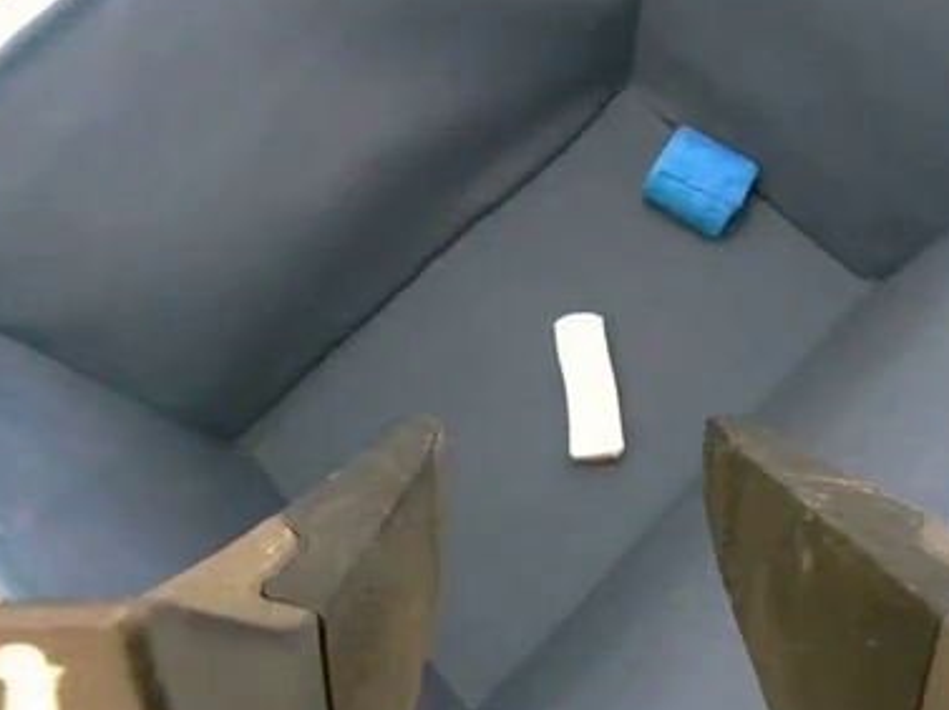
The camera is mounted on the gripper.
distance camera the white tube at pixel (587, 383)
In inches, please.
17.5 inches.
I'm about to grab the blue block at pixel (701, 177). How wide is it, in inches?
2.2 inches.
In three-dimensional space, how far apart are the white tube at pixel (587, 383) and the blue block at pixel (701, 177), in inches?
5.4 inches.
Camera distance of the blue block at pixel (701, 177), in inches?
18.4 inches.
